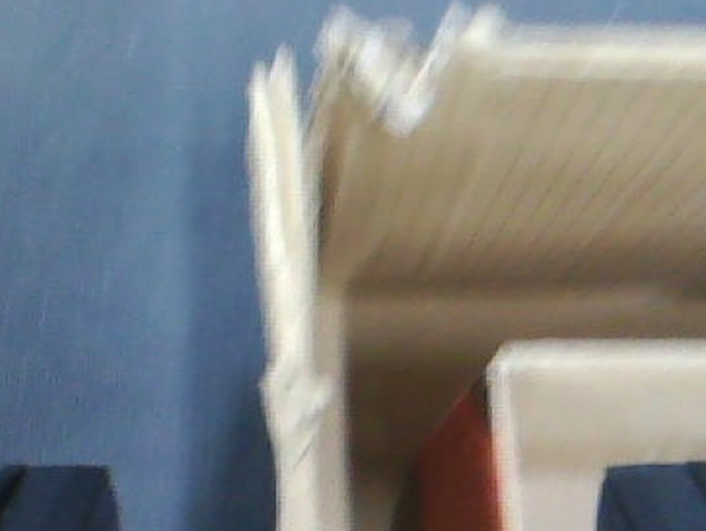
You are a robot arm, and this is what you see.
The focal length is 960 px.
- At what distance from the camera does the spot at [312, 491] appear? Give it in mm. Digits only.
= 190
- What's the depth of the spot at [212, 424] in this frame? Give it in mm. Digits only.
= 392
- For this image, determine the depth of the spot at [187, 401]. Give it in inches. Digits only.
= 15.5
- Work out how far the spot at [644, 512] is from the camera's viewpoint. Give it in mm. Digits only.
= 97
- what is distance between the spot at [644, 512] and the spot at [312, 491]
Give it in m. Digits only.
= 0.102
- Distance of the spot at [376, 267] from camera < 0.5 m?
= yes
